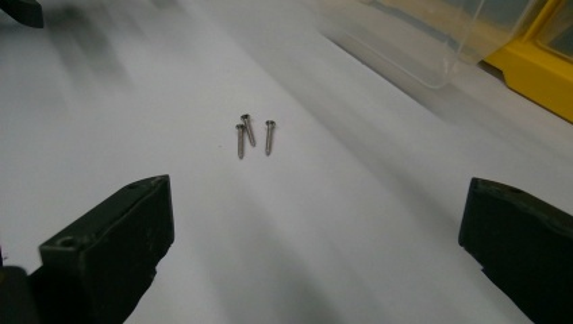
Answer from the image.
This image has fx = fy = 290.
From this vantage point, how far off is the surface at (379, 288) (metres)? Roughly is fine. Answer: It's 0.14 metres away.
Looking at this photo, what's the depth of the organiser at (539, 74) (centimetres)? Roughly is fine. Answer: Around 18 centimetres.
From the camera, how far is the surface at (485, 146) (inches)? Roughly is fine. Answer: 7 inches, roughly.
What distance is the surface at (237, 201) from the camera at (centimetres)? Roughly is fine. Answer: Roughly 17 centimetres.
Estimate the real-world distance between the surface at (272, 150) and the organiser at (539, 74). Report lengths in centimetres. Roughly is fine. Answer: It's about 17 centimetres.
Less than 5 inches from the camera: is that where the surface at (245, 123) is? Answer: no
